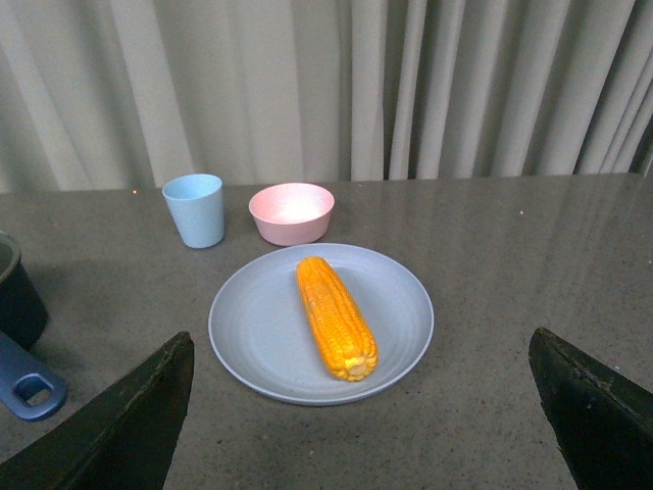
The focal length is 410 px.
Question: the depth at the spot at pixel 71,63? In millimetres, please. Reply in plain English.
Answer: The z-distance from the camera to the spot at pixel 71,63 is 599 millimetres.

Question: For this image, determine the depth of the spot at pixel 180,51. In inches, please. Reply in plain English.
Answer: The z-distance from the camera to the spot at pixel 180,51 is 23.9 inches.

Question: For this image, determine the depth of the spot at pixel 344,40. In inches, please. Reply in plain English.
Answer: The range from the camera to the spot at pixel 344,40 is 23.8 inches.

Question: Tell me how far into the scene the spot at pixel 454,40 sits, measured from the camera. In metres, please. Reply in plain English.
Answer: The spot at pixel 454,40 lies at roughly 0.577 metres from the camera.

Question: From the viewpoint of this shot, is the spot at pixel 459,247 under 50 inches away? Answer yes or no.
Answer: yes

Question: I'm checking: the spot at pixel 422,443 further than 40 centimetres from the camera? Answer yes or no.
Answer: no

